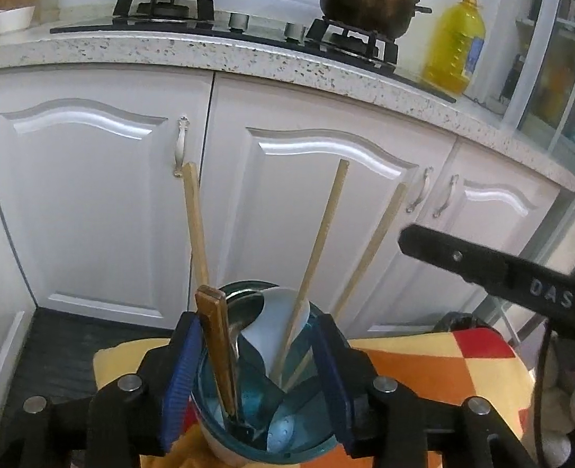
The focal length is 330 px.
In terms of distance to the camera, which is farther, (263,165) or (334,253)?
(334,253)

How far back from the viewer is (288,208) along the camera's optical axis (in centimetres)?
60.6

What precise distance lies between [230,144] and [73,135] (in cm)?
27.3

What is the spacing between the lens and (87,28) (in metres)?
0.382

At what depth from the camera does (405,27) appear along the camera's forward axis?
62.9cm

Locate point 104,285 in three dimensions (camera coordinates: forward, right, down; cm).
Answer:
(68.5, -43.7, 12.3)

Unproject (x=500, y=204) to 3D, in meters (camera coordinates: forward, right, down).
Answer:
(0.660, 0.512, -0.074)

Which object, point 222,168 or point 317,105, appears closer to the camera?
point 317,105

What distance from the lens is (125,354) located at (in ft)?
0.958

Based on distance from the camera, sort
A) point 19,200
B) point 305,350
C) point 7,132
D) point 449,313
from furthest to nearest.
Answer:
point 449,313, point 19,200, point 7,132, point 305,350

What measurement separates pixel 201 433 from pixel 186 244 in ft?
1.416

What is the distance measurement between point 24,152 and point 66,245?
0.236m

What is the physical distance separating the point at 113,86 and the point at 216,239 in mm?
348

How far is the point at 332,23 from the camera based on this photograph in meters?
0.628

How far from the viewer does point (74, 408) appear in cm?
6.2

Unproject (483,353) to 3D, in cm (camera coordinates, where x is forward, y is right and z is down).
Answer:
(41.5, 30.8, 17.9)

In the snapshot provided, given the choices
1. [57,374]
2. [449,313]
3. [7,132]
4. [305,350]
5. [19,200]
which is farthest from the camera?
[449,313]

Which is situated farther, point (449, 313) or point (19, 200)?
point (449, 313)

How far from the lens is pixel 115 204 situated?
21.55 inches

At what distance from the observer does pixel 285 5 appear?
32.36 inches

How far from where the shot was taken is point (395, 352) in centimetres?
38.6

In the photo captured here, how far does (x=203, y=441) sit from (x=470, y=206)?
26.89 inches

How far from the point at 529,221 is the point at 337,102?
653 mm
